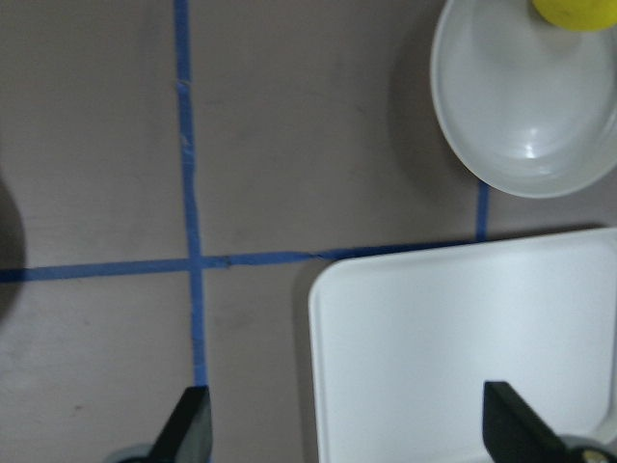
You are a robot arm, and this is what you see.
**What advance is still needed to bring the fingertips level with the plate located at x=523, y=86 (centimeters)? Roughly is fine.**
Around 22 cm forward.

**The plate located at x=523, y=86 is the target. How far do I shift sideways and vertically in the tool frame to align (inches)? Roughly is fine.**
The sideways and vertical offset from the gripper's axis to the plate located at x=523, y=86 is 6 in right and 6 in up.

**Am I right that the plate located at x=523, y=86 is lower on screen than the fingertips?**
No.

